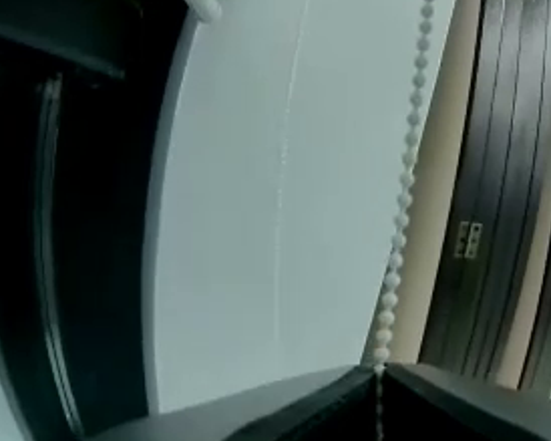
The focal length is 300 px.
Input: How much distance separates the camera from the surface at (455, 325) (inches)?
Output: It's about 17.2 inches away.
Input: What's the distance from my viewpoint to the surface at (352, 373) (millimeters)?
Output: I'd estimate 95 millimeters.
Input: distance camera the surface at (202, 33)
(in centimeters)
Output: I'd estimate 27.5 centimeters.
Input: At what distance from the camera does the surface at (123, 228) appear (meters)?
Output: 0.310 meters, roughly.
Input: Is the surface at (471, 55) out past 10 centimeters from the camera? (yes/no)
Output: yes
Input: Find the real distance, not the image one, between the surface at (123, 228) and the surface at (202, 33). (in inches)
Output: It comes to 8.0 inches.
